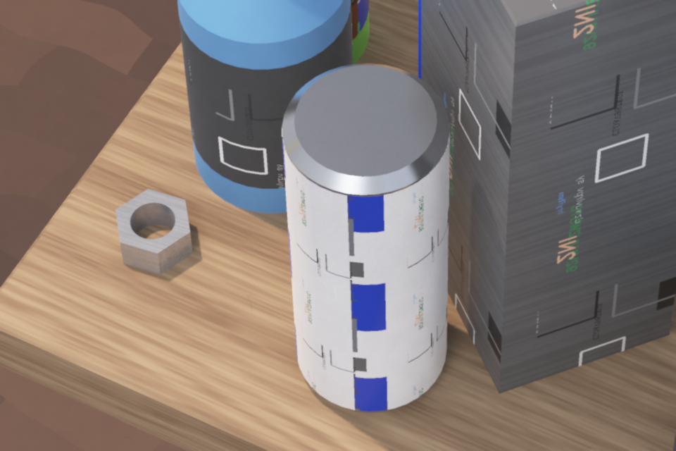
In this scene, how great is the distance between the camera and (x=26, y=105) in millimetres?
1939

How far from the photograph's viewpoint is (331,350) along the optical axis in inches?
35.33

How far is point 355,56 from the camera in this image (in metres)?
1.019

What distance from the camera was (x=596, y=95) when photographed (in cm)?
81.3

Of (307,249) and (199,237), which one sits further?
(199,237)

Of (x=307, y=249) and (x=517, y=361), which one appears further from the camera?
(x=517, y=361)

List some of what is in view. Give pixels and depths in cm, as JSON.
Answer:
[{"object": "can", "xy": [368, 234], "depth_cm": 83.8}]

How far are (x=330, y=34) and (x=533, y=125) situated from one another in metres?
0.126

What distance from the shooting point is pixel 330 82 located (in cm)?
84.3

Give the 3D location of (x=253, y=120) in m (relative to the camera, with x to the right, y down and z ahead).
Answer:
(-0.030, -0.037, 0.936)

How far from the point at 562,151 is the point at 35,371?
0.238 metres

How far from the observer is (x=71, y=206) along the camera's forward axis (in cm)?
98.4

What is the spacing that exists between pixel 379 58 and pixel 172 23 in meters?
0.973

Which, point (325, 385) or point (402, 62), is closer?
point (325, 385)

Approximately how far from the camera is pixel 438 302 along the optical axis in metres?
0.892

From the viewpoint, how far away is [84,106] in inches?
76.24

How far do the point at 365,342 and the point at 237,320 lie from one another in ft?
0.260

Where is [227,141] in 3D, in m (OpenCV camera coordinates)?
(-0.040, -0.030, 0.952)
